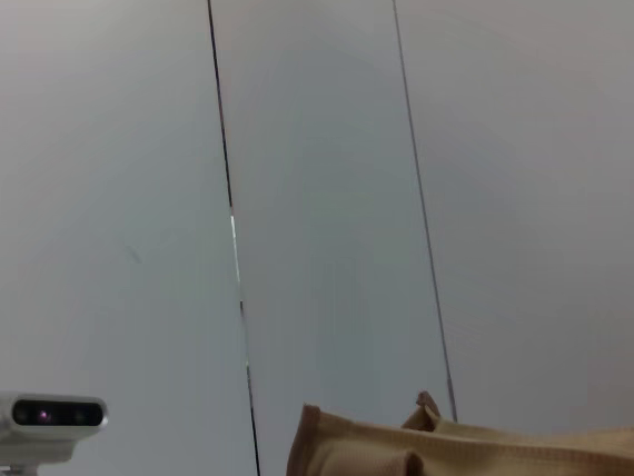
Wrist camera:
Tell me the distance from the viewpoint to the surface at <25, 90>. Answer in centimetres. Close to 93.5cm.
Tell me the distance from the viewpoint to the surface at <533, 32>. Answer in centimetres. Close to 65.7cm.
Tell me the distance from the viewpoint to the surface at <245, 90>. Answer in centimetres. Close to 103.3cm.
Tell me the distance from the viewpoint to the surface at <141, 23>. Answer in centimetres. Close to 104.8cm.
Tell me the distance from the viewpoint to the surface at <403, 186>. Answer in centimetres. Close to 77.4cm.
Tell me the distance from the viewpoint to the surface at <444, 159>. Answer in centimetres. Close to 73.2cm.
